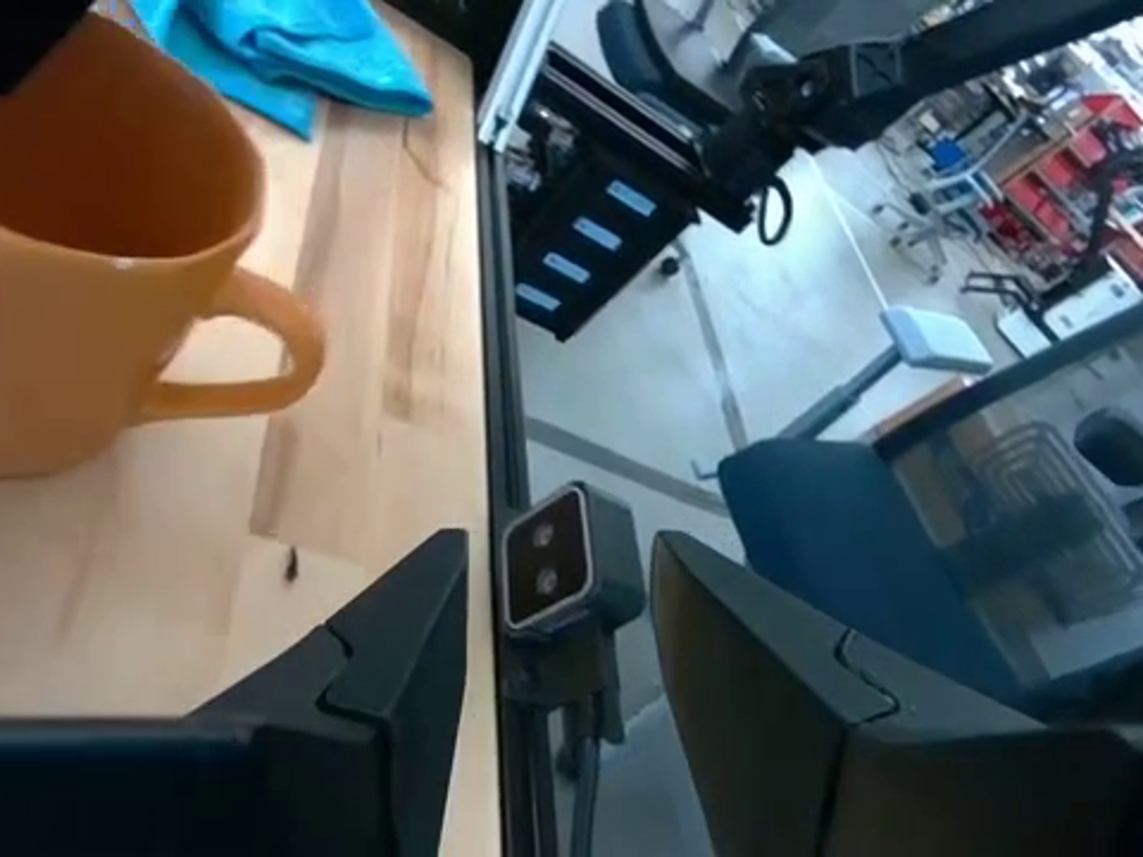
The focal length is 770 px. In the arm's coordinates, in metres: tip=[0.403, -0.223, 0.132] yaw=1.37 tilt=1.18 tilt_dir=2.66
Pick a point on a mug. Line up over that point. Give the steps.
Mug: at (25, 265)
Going straight down, the gripper lands at: (225, 823)
Gap right in the image ≈ -0.086 m
Gap up in the image ≈ 0.053 m
Image right, in the arm's axes = (cos(yaw), sin(yaw)) = (cos(1.37), sin(1.37)) = (0.199, 0.980)
Image up, in the arm's axes = (-sin(yaw), cos(yaw)) = (-0.980, 0.199)
Move = gap right × image right + gap up × image up = -0.086 × (0.199, 0.980) + 0.053 × (-0.980, 0.199) = (-0.069, -0.074) m
Target = tip + move = (0.403, -0.223) + (-0.069, -0.074) = (0.334, -0.297) m
Distance to move = √((-0.069)² + (-0.074)²) = 0.101 m
Lined up already (within 0.02 m)? 0.101 ≥ 0.02, so no
